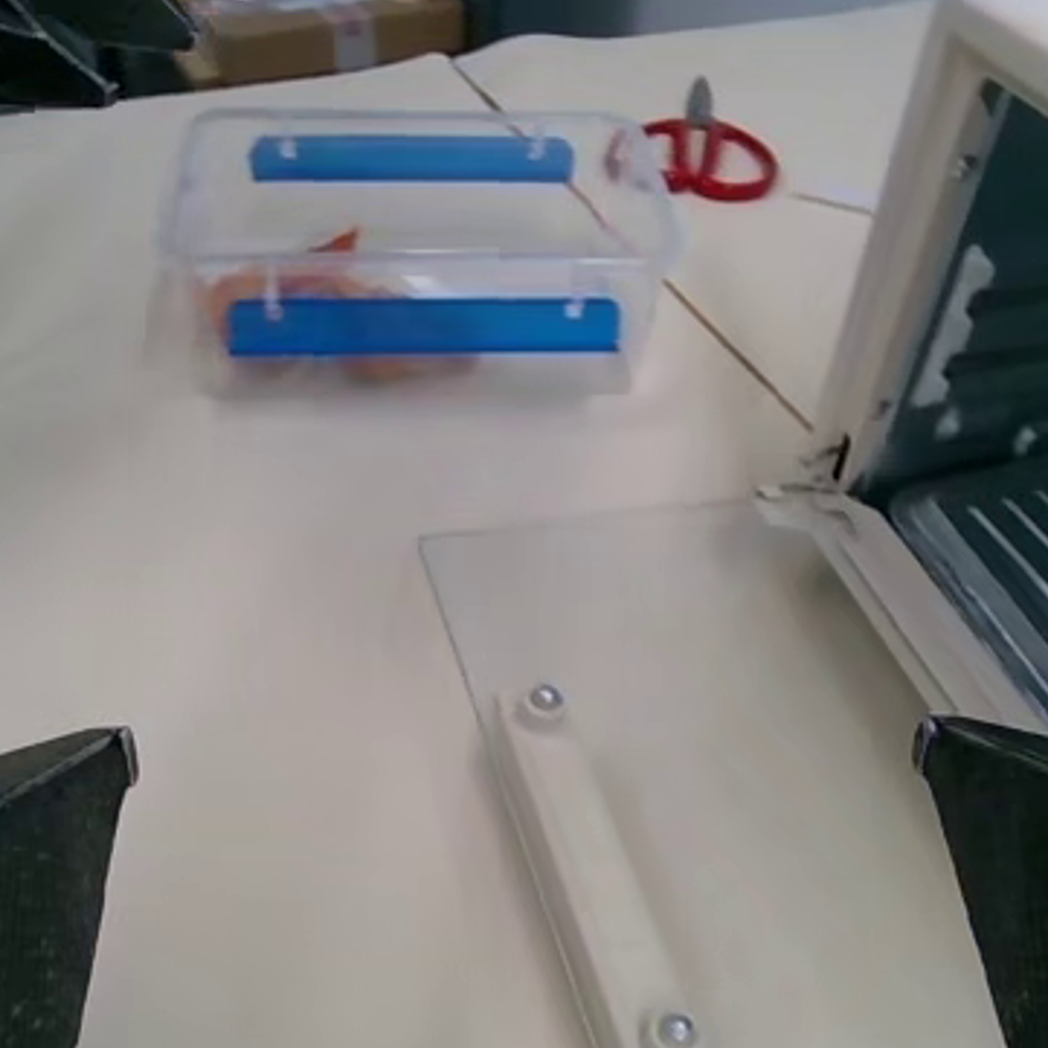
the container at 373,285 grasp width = 11.9 cm.
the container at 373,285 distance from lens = 41.3 cm.
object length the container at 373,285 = 19.6 cm.
